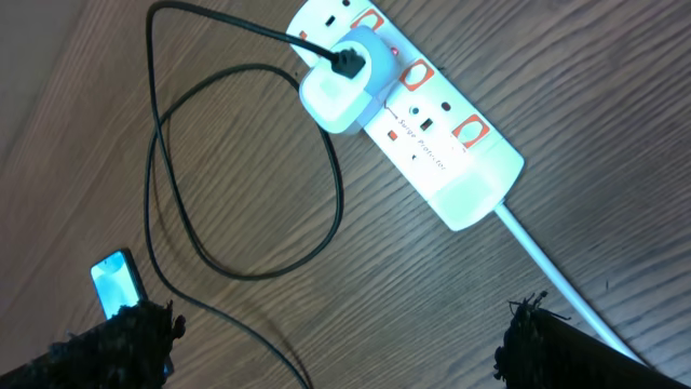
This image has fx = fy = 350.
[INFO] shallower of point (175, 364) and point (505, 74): Point (505, 74).
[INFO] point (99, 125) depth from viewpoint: 42.0 cm.
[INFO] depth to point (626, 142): 21.5 cm.
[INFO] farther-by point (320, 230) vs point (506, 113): 6.7 cm.
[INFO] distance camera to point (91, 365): 6.6 cm.
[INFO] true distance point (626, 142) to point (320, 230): 22.7 cm.
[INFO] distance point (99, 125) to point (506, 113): 44.6 cm.
